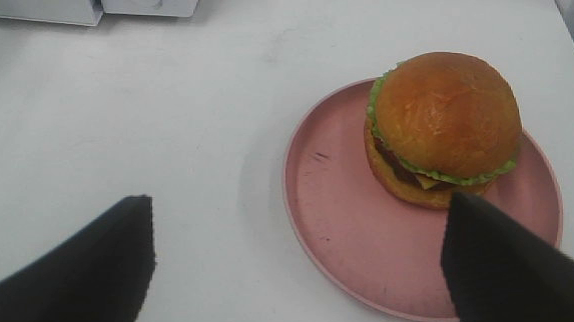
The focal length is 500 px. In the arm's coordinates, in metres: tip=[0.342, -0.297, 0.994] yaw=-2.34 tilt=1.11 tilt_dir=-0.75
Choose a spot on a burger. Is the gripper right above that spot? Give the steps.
Burger: pixel (446, 125)
Where the gripper would land: below the image
Error right in the image ~ 0.091 m
Error up in the image ~ 0.141 m
Image right, in the arm's axes = (cos(yaw), sin(yaw)) = (cos(-2.34), sin(-2.34)) = (-0.696, -0.718)
Image up, in the arm's axes = (-sin(yaw), cos(yaw)) = (0.718, -0.696)
Move = error right * image right + error up * image up = 0.091 * (-0.696, -0.718) + 0.141 * (0.718, -0.696) = (0.038, -0.163) m
Target = tip + move = (0.342, -0.297) + (0.038, -0.163) = (0.380, -0.460) m
Length of the move = sqrt(0.038**2 + (-0.163)**2) = 0.167 m
Lined up (within 0.02 m)? 0.167 >= 0.02, so no
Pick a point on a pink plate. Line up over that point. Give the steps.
Pink plate: pixel (330, 220)
Where the gripper would land: below the image
Error right in the image ~ 0.020 m
Error up in the image ~ 0.131 m
Image right, in the arm's axes = (cos(yaw), sin(yaw)) = (cos(-2.34), sin(-2.34)) = (-0.696, -0.718)
Image up, in the arm's axes = (-sin(yaw), cos(yaw)) = (0.718, -0.696)
Move = error right * image right + error up * image up = 0.020 * (-0.696, -0.718) + 0.131 * (0.718, -0.696) = (0.080, -0.106) m
Target = tip + move = (0.342, -0.297) + (0.080, -0.106) = (0.422, -0.403) m
Length of the move = sqrt(0.080**2 + (-0.106)**2) = 0.133 m
Lined up before the move (within 0.02 m)? 0.133 >= 0.02, so no
